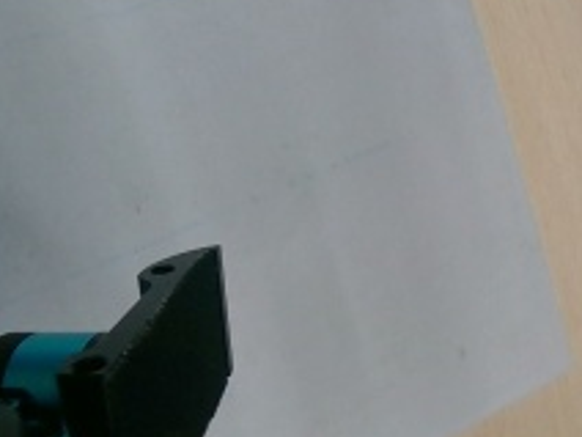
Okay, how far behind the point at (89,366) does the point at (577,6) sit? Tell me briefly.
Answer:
by 19.2cm
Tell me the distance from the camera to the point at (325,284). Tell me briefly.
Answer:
Approximately 22.9cm.
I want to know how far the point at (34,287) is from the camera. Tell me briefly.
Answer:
20.7cm or so.
